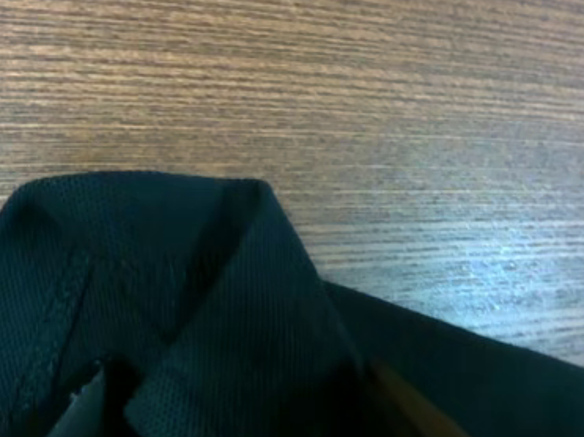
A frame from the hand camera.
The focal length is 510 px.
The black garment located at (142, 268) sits 2.8 cm from the gripper's fingertips.
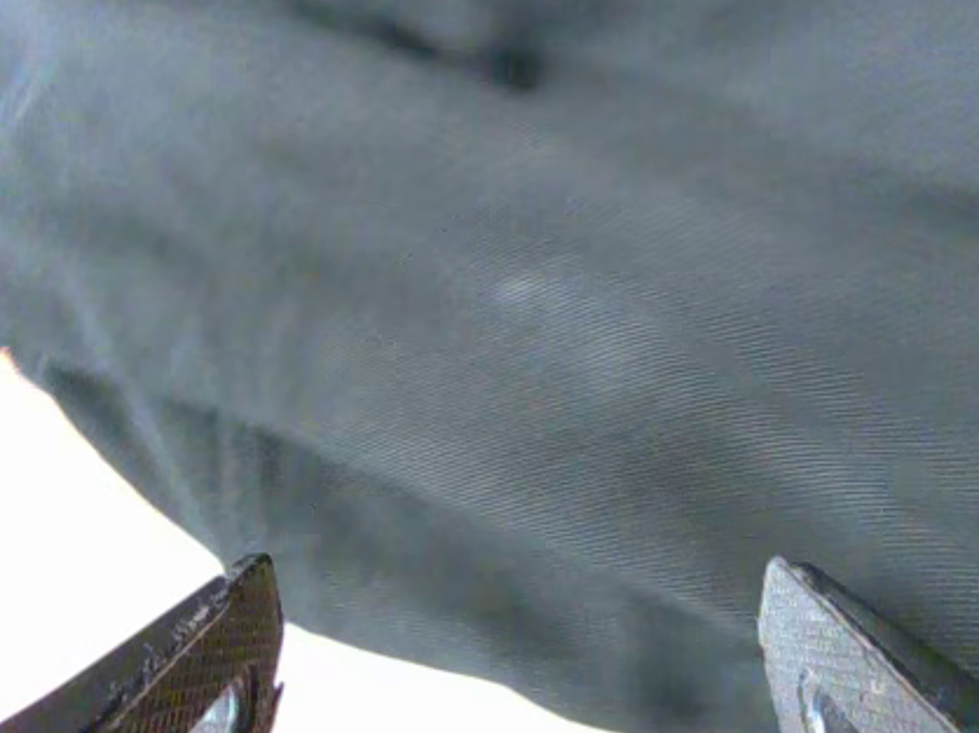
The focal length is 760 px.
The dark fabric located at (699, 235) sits 7.7 cm from the gripper's fingertips.
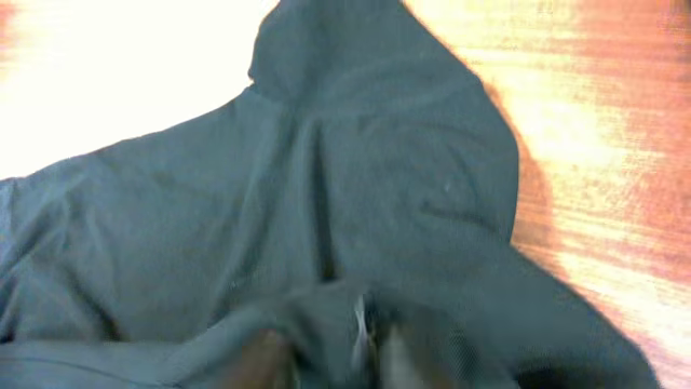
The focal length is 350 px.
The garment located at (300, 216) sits 16.8 cm from the gripper's fingertips.
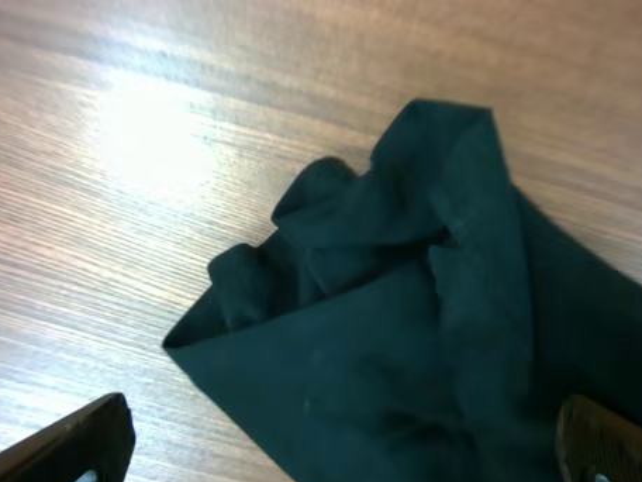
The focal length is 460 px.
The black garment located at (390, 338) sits 17.6 cm from the gripper's fingertips.
